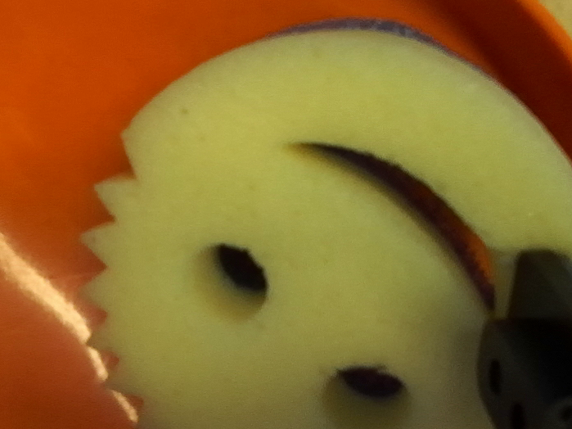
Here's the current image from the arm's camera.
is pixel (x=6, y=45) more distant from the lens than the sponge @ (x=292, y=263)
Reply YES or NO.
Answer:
YES
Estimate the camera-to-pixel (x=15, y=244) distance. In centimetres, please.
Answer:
about 20.9 centimetres
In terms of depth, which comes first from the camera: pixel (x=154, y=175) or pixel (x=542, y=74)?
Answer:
pixel (x=154, y=175)
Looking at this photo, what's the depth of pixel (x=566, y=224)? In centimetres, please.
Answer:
about 15.2 centimetres
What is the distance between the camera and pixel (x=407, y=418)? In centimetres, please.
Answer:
about 17.1 centimetres
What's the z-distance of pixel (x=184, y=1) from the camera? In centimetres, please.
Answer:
about 19.6 centimetres
